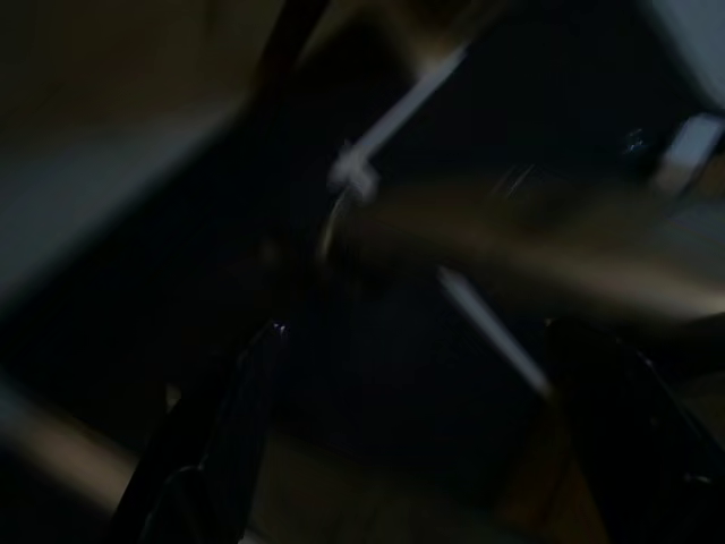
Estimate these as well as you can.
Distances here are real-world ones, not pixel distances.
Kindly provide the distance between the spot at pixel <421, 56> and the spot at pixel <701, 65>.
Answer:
0.700 meters
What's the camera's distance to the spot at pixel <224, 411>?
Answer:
0.077 meters
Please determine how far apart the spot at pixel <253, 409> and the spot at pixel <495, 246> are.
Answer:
0.165 meters
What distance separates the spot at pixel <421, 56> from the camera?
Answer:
0.850 meters
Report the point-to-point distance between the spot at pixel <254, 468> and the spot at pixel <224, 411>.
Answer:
0.021 meters
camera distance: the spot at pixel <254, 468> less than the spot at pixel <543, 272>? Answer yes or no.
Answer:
yes
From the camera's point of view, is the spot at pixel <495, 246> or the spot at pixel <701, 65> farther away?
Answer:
the spot at pixel <701, 65>
